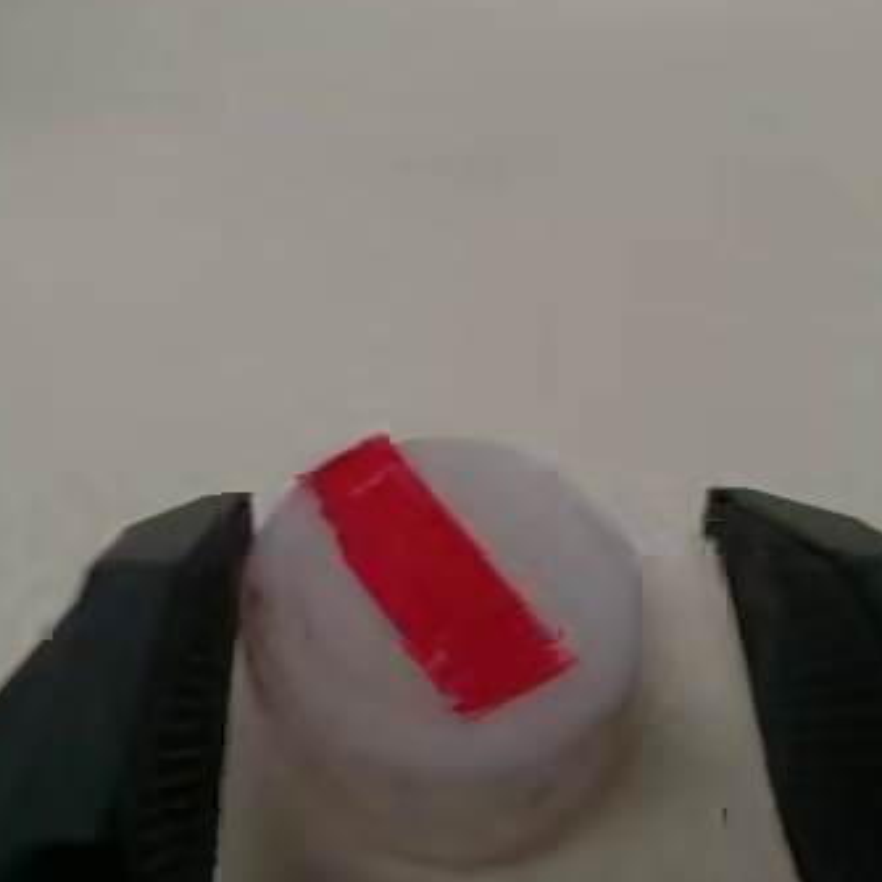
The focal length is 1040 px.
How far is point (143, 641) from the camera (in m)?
0.070
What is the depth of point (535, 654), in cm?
8.7
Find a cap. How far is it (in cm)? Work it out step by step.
Pixel: (443, 627)
Edges: (443, 441), (443, 862)
Size in pixels = 862 − 441 = 421 px
True size ≈ 3.9 cm
Depth = focal length × true size / size in pixels = 1040 × 3.9 / 421 = 9.6 cm
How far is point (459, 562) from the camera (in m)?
0.091
